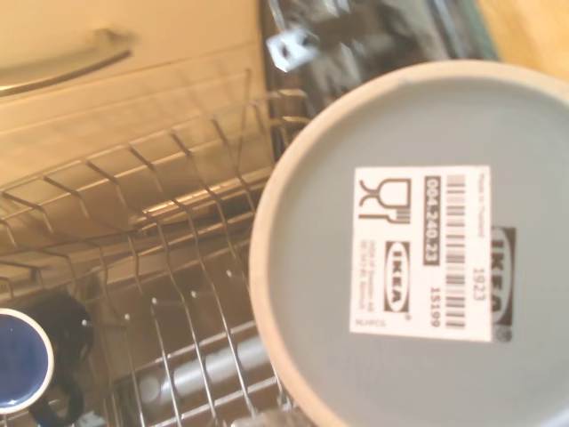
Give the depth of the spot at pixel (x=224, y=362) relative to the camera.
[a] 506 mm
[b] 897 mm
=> a
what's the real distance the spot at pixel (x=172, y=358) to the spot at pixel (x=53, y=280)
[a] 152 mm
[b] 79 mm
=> a
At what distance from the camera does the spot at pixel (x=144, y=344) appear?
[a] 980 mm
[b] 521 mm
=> b
